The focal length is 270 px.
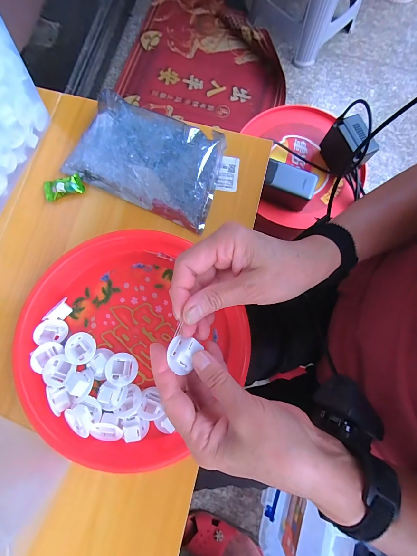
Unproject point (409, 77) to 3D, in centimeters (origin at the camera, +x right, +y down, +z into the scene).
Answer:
(73.5, -73.3, 99.4)

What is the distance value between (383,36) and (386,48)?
0.053 metres

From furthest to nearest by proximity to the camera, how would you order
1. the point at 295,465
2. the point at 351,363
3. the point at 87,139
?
1. the point at 87,139
2. the point at 351,363
3. the point at 295,465

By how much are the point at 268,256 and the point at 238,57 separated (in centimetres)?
112.0

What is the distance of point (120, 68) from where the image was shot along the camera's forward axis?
38.76 inches

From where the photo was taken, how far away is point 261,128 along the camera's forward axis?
0.548 meters

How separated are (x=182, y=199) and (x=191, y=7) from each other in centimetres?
116.3

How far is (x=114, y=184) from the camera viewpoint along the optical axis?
0.337 m

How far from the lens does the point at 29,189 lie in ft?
1.257

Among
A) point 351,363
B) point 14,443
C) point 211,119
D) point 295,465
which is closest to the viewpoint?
point 295,465

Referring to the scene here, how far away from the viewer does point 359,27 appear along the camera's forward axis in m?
1.038

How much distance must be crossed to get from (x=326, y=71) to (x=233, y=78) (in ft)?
1.140

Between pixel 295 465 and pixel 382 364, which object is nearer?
pixel 295 465

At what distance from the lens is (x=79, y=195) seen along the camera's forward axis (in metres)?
0.344

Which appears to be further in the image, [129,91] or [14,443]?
[129,91]

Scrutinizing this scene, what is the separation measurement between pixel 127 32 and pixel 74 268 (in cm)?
113.9

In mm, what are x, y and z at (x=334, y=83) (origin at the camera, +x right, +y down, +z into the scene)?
(456, -704, 984)

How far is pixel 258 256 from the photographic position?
203mm

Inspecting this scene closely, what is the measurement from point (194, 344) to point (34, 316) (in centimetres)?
19.2

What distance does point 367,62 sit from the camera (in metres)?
1.007

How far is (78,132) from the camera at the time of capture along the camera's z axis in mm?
386

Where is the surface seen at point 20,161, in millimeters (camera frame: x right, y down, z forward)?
(-235, -146, 339)

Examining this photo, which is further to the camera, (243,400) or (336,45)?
(336,45)
